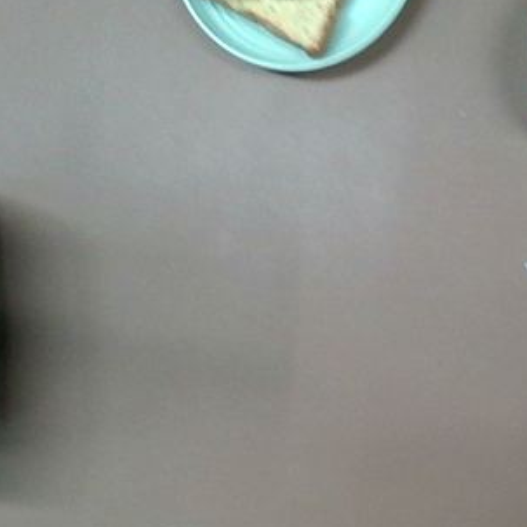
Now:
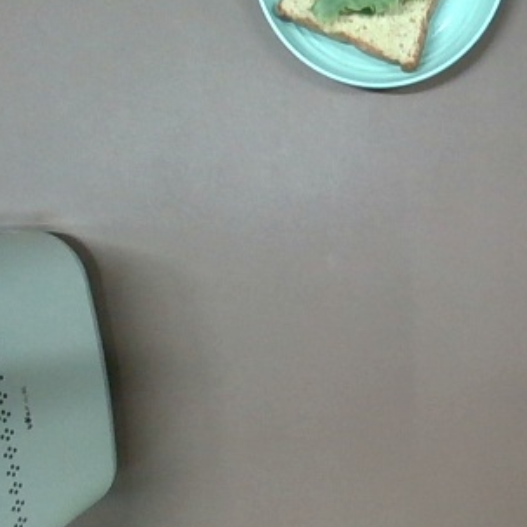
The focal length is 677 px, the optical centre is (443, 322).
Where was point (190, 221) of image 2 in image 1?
[91, 184]
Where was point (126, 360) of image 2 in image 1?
[14, 315]
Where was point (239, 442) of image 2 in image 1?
[115, 411]
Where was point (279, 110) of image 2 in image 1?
[187, 83]
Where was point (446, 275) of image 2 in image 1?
[334, 266]
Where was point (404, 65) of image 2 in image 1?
[308, 50]
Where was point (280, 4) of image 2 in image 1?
out of view
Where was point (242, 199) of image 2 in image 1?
[143, 167]
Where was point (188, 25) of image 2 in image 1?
out of view
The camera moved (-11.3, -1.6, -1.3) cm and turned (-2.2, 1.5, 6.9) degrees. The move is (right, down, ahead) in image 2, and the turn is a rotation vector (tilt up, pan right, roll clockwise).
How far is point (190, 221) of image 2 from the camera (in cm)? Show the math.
Match in image 1: (91, 184)
Lens distortion: small
Without the rotation = (91, 184) rotated by (2.2, -1.5, -6.9) degrees = (49, 200)
Shift in x = 49 − 190 = -141 px
Pixels from centre = 49 − 443 = -394 px
Depth = (focal length × move right − pixels from centre × move ahead) ÷ shift = (677 × (-11.3) − (-394) × (-1.3)) ÷ (-141) = (-7650.1 − 512.2) ÷ (-141) = -8162.3 ÷ (-141) = 57.9 cm
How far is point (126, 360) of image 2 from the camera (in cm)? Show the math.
Match in image 1: (14, 315)
Lens distortion: small
Without the rotation = (14, 315) rotated by (2.2, -1.5, -6.9) degrees = (-10, 342)
Shift in x = -10 − 126 = -136 px
Pixels from centre = -10 − 443 = -453 px
Depth = (focal length × move right − pixels from centre × move ahead) ÷ shift = (677 × (-11.3) − (-453) × (-1.3)) ÷ (-136) = (-7650.1 − 588.9) ÷ (-136) = -8239 ÷ (-136) = 60.6 cm
